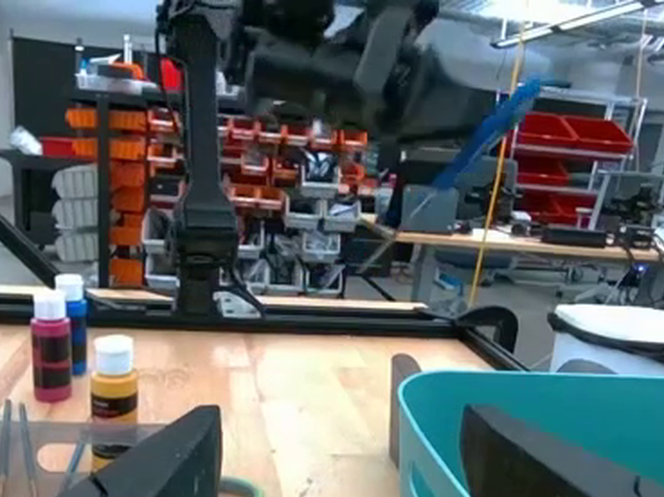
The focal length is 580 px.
1. Lateral shift needed to align the end effector with the white cap at (114, 344)? No need to be exact.
0.14m to the left
2. How far forward must the end effector still travel before its fingertips come level with the white cap at (114, 344)? No need to be exact.
approx. 0.30m
